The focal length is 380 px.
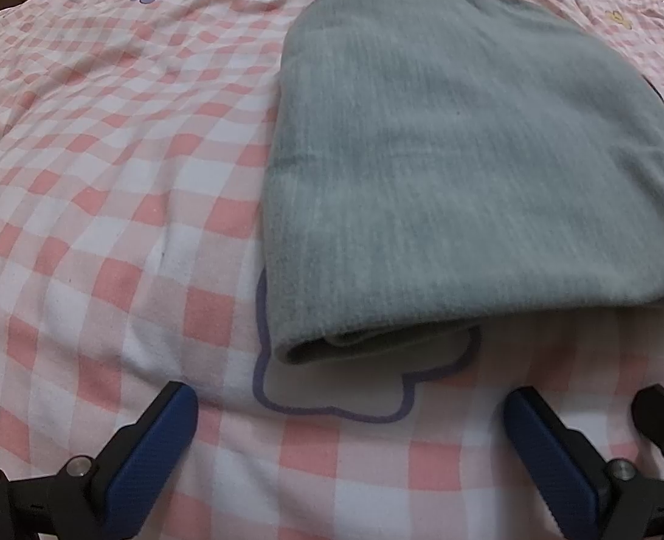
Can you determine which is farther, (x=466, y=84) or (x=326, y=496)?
(x=466, y=84)

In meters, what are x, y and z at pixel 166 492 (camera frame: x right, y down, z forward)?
(-0.048, 0.063, 0.085)

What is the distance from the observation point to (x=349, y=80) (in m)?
0.13

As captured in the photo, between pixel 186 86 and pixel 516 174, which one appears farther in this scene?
pixel 186 86

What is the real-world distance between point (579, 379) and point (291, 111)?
0.13m

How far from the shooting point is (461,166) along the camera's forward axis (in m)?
0.11

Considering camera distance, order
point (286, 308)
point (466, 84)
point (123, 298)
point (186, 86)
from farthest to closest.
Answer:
1. point (186, 86)
2. point (466, 84)
3. point (123, 298)
4. point (286, 308)

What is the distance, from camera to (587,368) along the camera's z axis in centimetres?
9.7

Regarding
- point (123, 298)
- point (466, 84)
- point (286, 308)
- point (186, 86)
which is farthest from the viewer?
point (186, 86)

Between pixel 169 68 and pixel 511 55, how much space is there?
0.24m

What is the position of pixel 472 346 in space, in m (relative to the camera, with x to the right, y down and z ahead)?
(0.040, 0.022, 0.099)

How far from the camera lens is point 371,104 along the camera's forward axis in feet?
0.40

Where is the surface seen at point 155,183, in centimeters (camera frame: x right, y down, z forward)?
(-7.2, -3.5, 13.8)

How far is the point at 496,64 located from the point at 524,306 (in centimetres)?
11.7

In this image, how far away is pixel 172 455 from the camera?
83mm

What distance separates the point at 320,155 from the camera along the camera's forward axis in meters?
0.11

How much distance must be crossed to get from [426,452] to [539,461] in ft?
0.10

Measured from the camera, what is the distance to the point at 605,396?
0.09 metres

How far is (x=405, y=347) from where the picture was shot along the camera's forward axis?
3.86 inches

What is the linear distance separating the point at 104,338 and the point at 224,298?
0.141 feet

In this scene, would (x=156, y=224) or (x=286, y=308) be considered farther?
(x=156, y=224)

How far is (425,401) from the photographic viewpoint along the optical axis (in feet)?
0.31
